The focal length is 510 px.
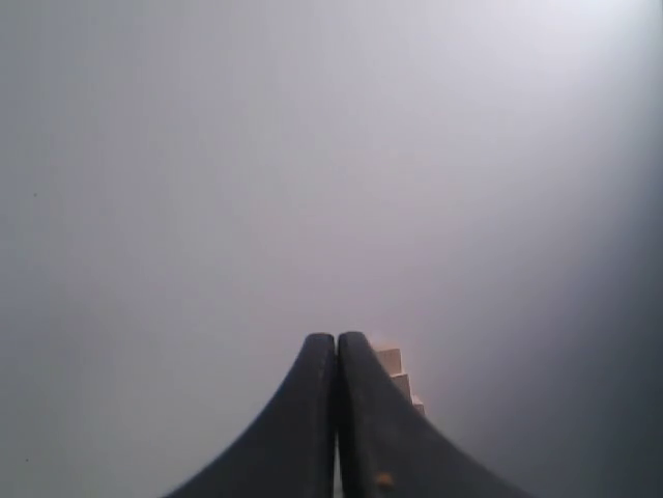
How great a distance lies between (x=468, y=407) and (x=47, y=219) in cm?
73.6

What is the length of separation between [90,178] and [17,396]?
317 millimetres

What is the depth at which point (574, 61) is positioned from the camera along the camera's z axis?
90.7cm

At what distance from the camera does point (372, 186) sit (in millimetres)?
826

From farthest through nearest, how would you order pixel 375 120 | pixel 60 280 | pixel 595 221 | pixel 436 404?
1. pixel 595 221
2. pixel 436 404
3. pixel 375 120
4. pixel 60 280

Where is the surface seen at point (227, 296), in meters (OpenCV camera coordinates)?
(-0.155, 0.103, 0.777)

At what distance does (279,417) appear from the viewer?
0.265 ft

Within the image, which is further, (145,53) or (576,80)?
(576,80)

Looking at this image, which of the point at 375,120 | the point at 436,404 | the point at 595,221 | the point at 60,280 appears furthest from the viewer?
the point at 595,221

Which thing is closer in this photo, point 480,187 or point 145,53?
point 145,53

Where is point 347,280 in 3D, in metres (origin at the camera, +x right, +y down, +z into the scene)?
(0.029, 0.085, 0.825)

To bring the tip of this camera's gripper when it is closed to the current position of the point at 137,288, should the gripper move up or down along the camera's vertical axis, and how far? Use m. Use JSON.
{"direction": "down", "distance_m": 0.054}

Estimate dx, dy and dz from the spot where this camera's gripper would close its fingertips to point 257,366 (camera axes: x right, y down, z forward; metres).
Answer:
(-0.113, 0.182, 0.675)

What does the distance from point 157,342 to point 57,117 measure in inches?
13.63

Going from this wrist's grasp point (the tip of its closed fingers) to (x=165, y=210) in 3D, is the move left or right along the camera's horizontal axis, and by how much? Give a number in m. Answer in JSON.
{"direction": "left", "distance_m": 0.241}

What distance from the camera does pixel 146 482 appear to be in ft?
2.508

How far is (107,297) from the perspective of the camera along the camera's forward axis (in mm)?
734

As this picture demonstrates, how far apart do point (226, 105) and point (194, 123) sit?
55 mm

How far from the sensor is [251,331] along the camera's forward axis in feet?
2.589

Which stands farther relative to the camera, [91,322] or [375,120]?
[375,120]

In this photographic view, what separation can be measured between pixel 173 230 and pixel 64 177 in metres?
0.161

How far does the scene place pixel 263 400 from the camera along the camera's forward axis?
802 millimetres

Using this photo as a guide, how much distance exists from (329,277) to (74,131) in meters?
0.427

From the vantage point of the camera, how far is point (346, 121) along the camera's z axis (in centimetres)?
81.0

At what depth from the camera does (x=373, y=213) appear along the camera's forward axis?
2.721 feet

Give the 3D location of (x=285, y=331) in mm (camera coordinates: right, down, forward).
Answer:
(-69, 162, 803)

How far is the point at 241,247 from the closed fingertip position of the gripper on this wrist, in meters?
0.672
